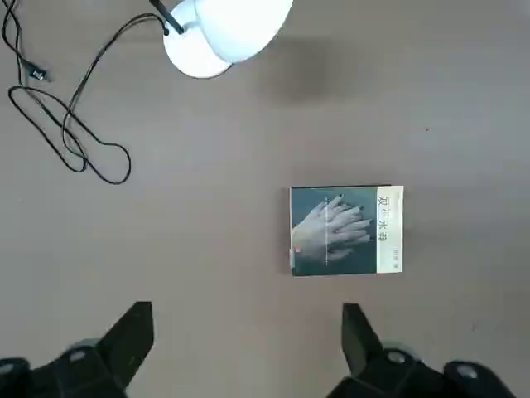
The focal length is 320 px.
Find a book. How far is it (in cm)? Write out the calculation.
Location: (346, 228)
Edges: (291, 230), (402, 230)
Span in the image = 402 − 291 = 111 px
Actual span ≈ 20.8 cm
Depth = focal length × actual span ÷ span in the image = 320 × 20.8 ÷ 111 = 60.0 cm
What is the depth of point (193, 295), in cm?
63.7
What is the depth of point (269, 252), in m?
0.625
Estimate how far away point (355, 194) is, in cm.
58.8
